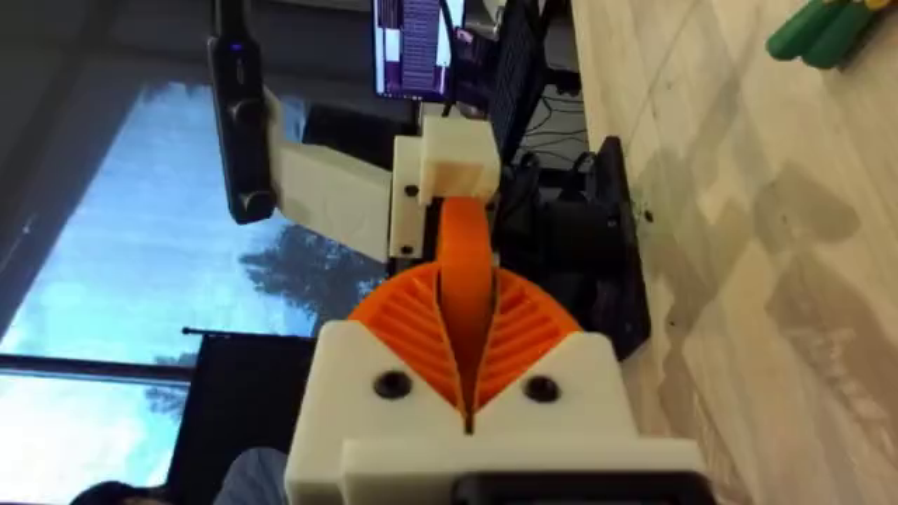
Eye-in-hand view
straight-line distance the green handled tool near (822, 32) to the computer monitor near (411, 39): 1781mm.
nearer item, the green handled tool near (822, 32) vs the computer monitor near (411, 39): The green handled tool.
